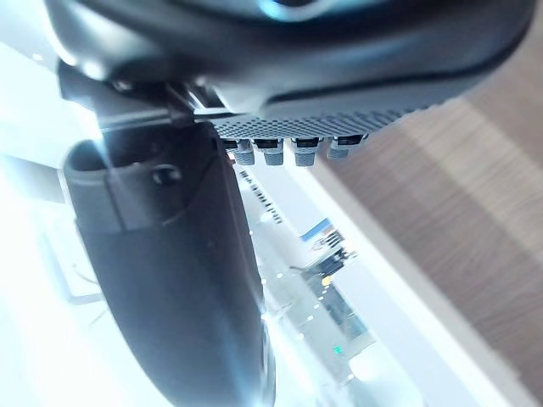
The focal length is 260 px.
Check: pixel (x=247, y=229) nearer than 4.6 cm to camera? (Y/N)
N
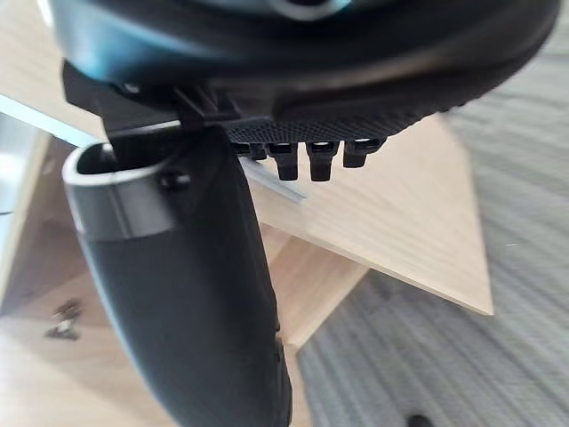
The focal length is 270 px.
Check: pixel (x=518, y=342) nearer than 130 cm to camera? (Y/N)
Y
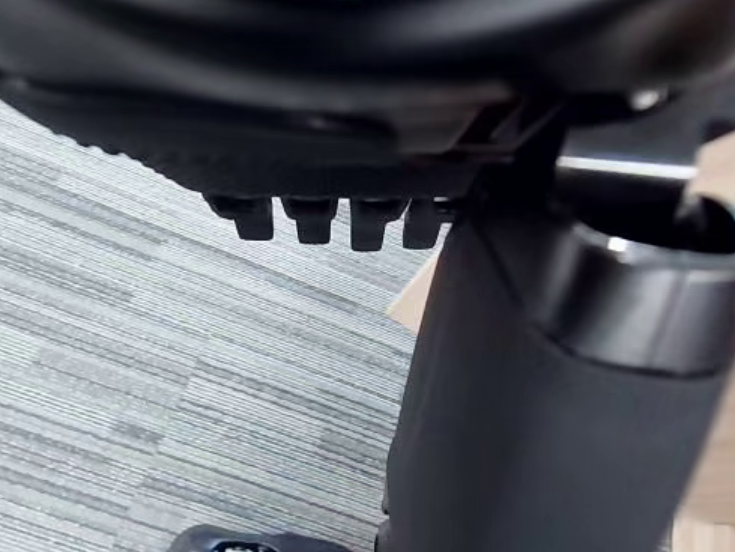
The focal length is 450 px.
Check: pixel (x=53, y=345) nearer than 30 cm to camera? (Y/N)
N
